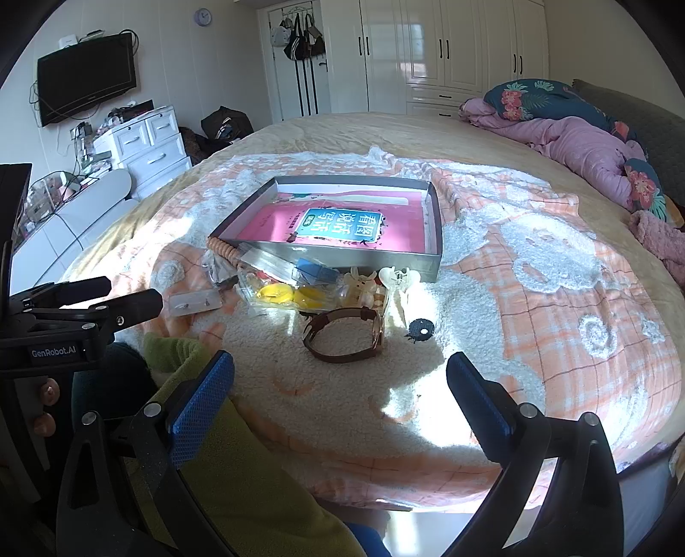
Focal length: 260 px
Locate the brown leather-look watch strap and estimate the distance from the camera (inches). (338, 356), 8.7 in
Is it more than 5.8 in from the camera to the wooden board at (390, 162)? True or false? no wooden board in view
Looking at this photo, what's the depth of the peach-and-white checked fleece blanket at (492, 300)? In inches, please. approximately 9.8 in
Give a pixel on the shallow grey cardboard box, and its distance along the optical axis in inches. (343, 256), 11.5 in
